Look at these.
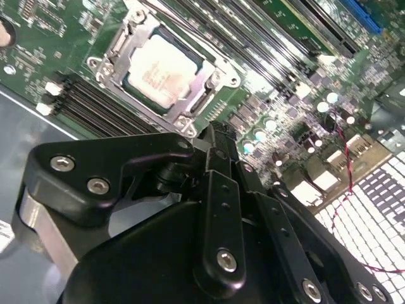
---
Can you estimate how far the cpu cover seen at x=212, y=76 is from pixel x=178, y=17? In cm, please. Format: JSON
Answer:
{"answer_cm": 4.7}
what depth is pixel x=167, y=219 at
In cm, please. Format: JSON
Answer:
{"answer_cm": 7.5}
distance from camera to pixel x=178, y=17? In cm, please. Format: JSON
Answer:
{"answer_cm": 17.3}
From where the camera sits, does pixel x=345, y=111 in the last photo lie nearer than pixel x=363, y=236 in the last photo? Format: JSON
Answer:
{"answer": false}
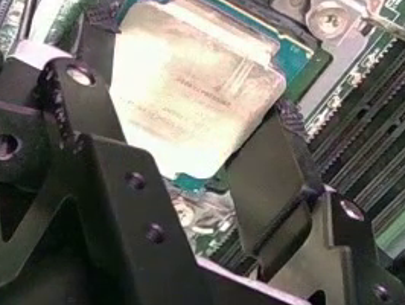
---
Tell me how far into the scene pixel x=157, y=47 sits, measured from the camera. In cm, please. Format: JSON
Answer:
{"answer_cm": 14.0}
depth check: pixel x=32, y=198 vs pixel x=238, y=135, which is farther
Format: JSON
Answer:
{"answer": "pixel x=238, y=135"}
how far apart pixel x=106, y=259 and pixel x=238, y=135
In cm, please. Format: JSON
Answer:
{"answer_cm": 8.1}
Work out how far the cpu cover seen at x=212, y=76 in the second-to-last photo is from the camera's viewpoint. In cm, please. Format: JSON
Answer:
{"answer_cm": 18.8}
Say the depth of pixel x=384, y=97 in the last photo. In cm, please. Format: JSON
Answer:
{"answer_cm": 16.1}
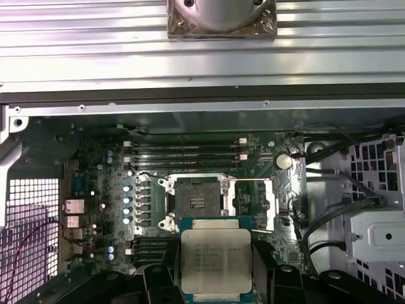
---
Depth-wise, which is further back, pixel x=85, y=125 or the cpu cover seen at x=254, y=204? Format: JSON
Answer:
{"answer": "cpu cover seen at x=254, y=204"}
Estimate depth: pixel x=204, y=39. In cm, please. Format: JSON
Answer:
{"answer_cm": 36.4}
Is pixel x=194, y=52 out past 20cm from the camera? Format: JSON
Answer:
{"answer": true}
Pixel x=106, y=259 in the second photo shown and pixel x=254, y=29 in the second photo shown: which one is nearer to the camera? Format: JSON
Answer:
{"answer": "pixel x=106, y=259 in the second photo shown"}
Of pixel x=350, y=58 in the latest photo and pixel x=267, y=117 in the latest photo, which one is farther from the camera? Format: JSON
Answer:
{"answer": "pixel x=350, y=58 in the latest photo"}
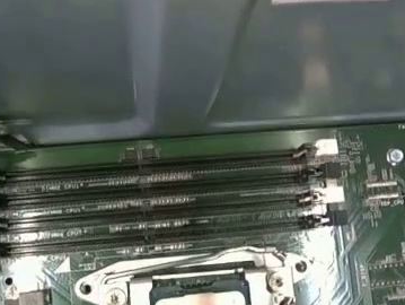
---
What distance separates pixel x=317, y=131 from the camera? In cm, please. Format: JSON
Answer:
{"answer_cm": 21.2}
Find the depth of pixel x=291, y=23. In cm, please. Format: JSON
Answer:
{"answer_cm": 12.0}
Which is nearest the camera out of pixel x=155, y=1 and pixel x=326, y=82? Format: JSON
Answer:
{"answer": "pixel x=155, y=1"}
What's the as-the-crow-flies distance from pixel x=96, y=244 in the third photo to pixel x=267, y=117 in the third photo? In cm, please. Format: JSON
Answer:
{"answer_cm": 26.2}
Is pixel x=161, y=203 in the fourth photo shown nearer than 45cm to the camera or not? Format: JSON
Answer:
{"answer": true}
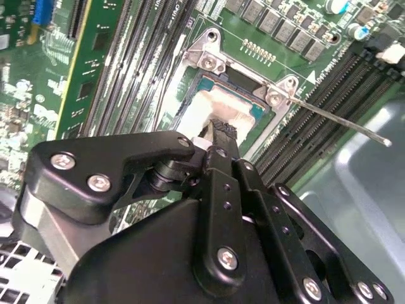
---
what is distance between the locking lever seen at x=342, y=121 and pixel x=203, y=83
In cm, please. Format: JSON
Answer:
{"answer_cm": 7.8}
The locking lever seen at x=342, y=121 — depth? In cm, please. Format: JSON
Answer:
{"answer_cm": 11.3}
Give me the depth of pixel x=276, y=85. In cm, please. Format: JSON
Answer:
{"answer_cm": 15.6}
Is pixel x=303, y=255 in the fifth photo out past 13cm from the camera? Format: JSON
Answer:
{"answer": false}
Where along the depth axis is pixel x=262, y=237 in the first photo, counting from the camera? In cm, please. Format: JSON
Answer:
{"answer_cm": 8.3}
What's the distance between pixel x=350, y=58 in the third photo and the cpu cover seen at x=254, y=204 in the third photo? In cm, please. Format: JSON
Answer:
{"answer_cm": 25.1}
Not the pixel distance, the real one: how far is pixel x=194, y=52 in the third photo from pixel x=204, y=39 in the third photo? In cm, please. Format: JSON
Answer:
{"answer_cm": 2.4}
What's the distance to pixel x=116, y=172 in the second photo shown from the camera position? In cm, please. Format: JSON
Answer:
{"answer_cm": 8.4}
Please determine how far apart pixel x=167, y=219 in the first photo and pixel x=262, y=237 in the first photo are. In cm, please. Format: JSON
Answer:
{"answer_cm": 3.3}
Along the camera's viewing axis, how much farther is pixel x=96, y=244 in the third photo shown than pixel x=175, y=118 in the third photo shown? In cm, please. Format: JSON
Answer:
{"answer_cm": 6.1}
